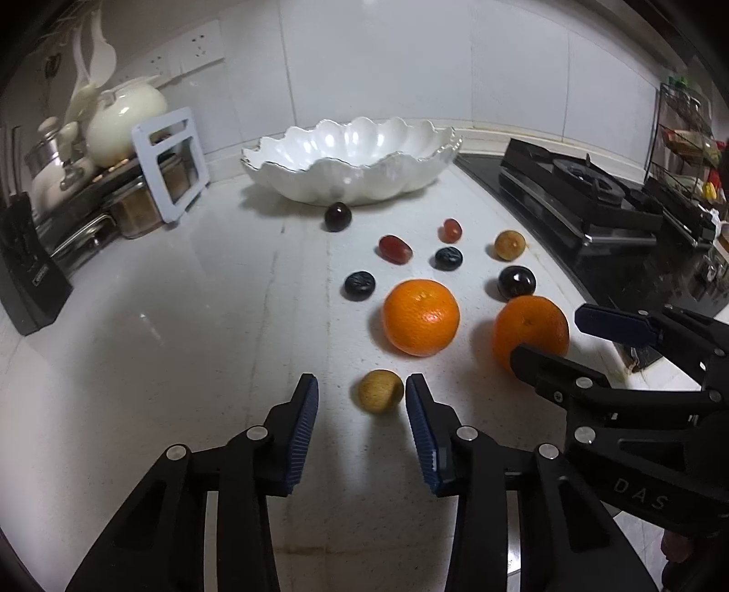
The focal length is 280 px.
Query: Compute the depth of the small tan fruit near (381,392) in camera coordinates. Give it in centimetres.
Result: 13.3 centimetres, roughly.
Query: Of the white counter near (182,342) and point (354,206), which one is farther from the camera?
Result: Point (354,206) is deeper.
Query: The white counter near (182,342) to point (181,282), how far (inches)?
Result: approx 3.4 inches
